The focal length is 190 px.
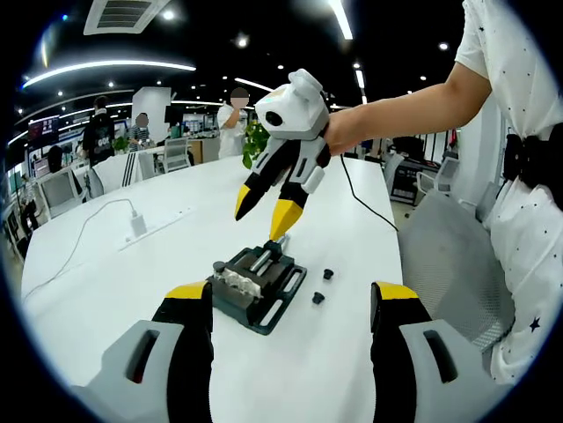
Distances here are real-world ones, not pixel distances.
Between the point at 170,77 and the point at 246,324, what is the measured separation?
5.89m

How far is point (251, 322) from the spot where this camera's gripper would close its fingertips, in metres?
0.14

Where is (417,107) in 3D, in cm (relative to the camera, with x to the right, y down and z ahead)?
(17.9, -13.7, 18.5)

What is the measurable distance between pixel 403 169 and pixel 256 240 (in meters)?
2.85

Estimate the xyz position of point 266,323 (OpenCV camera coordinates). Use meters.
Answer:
(-0.030, 0.161, 0.217)

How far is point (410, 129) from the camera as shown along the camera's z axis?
20.6cm

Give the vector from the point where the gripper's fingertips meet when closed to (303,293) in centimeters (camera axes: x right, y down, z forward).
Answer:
(2.0, 8.2, 16.0)

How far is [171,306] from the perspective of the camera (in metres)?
0.07

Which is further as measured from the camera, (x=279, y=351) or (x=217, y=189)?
(x=217, y=189)

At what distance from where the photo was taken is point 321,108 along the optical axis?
198 millimetres

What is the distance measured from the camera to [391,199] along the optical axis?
8.830 feet

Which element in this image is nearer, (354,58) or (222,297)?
(222,297)

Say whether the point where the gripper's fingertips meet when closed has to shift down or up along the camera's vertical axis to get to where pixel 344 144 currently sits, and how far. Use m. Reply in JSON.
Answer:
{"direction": "up", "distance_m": 0.141}

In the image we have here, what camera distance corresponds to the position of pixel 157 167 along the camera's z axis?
9.104ft

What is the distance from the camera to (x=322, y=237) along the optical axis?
0.44m

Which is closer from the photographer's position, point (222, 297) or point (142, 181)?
point (222, 297)

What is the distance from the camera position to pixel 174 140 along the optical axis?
2.50m

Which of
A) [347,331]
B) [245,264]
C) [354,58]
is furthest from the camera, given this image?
[354,58]

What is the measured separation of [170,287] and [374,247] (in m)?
0.44

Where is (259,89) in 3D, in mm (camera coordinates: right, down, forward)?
(-937, -3727, 5075)

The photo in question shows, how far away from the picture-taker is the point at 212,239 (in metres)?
0.40

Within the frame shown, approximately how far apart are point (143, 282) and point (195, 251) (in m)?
0.14

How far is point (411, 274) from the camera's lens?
30.6 cm

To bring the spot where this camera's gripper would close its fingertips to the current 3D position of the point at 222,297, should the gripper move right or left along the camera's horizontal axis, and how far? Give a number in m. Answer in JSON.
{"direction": "left", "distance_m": 0.089}

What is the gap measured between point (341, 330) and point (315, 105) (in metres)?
0.29

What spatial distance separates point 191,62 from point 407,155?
503.5cm

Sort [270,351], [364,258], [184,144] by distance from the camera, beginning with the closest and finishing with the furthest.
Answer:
[270,351], [364,258], [184,144]
